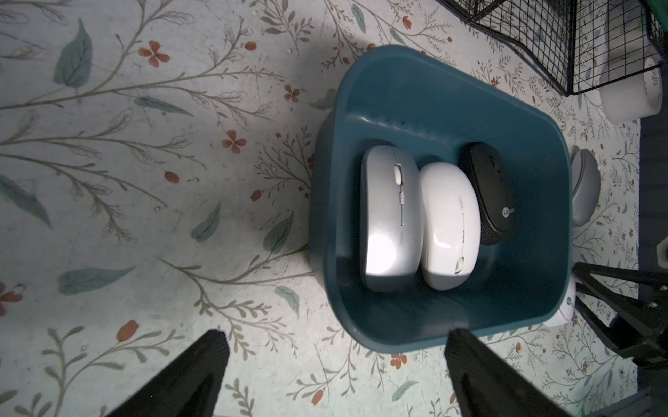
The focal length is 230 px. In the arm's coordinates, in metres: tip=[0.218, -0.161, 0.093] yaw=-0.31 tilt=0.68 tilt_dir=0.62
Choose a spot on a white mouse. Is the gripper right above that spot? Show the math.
White mouse: at (451, 245)
Where the gripper would land: (284, 289)
Offset right in the picture ≈ 0.133 m
Offset up in the picture ≈ 0.027 m
Picture right, in the arm's axes = (cos(yaw), sin(yaw)) = (cos(-0.31), sin(-0.31)) = (0.952, -0.305)
Picture up, in the arm's axes = (-sin(yaw), cos(yaw)) = (0.305, 0.952)
Move = offset right · picture right + offset up · picture up = 0.133 · (0.952, -0.305) + 0.027 · (0.305, 0.952) = (0.135, -0.015) m
Target = tip + move = (0.218, -0.161) + (0.135, -0.015) = (0.353, -0.176) m
Distance to move = √(0.135² + (-0.015)²) = 0.136 m
Lined up (within 0.02 m)? 0.136 ≥ 0.02, so no
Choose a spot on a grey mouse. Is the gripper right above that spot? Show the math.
Grey mouse: at (390, 207)
Where the gripper would land: (284, 289)
Offset right in the picture ≈ 0.072 m
Offset up in the picture ≈ 0.056 m
Picture right, in the arm's axes = (cos(yaw), sin(yaw)) = (cos(-0.31), sin(-0.31)) = (0.952, -0.305)
Picture up, in the arm's axes = (-sin(yaw), cos(yaw)) = (0.305, 0.952)
Move = offset right · picture right + offset up · picture up = 0.072 · (0.952, -0.305) + 0.056 · (0.305, 0.952) = (0.086, 0.031) m
Target = tip + move = (0.218, -0.161) + (0.086, 0.031) = (0.304, -0.130) m
Distance to move = √(0.086² + 0.031²) = 0.091 m
Lined up (within 0.02 m)? 0.091 ≥ 0.02, so no
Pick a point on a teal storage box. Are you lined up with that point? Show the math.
Teal storage box: at (409, 103)
Where the gripper would land: (284, 289)
Offset right in the picture ≈ 0.089 m
Offset up in the picture ≈ 0.132 m
Picture right, in the arm's axes = (cos(yaw), sin(yaw)) = (cos(-0.31), sin(-0.31)) = (0.952, -0.305)
Picture up, in the arm's axes = (-sin(yaw), cos(yaw)) = (0.305, 0.952)
Move = offset right · picture right + offset up · picture up = 0.089 · (0.952, -0.305) + 0.132 · (0.305, 0.952) = (0.125, 0.099) m
Target = tip + move = (0.218, -0.161) + (0.125, 0.099) = (0.343, -0.062) m
Distance to move = √(0.125² + 0.099²) = 0.159 m
Lined up (within 0.02 m)? 0.159 ≥ 0.02, so no
